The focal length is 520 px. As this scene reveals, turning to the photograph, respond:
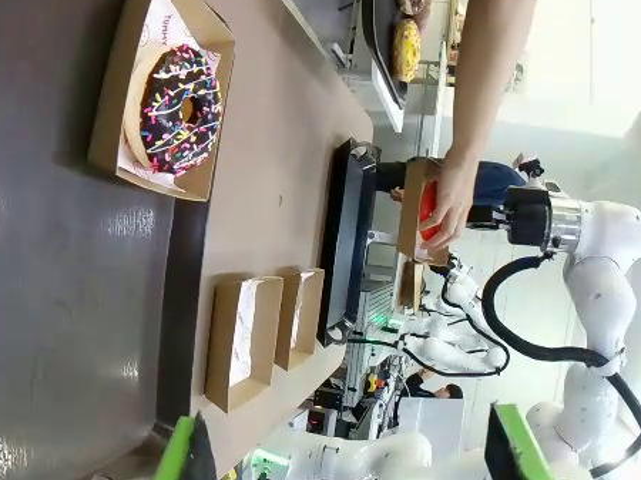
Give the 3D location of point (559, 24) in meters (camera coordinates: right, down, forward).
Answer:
(2.084, -1.936, 3.981)

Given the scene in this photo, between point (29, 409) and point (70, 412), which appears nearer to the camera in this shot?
point (29, 409)

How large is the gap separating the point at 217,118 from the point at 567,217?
1.728 feet

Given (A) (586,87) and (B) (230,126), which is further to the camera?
(A) (586,87)

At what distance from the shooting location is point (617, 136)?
409.4 cm

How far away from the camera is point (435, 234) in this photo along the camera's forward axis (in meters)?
0.725

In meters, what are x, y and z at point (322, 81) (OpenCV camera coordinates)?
(0.001, -0.264, 0.837)

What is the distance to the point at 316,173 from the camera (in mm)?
872

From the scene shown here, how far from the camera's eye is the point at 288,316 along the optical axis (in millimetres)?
720

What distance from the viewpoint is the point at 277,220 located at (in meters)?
0.722

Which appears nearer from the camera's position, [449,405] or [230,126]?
[230,126]

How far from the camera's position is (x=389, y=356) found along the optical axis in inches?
113.14

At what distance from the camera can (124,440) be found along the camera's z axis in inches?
15.36

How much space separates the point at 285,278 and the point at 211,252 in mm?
208

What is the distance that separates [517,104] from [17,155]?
467.2 centimetres

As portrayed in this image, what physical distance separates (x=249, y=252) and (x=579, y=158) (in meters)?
4.678

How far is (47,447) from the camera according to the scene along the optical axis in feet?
0.978

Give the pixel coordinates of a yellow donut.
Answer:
[406,47]
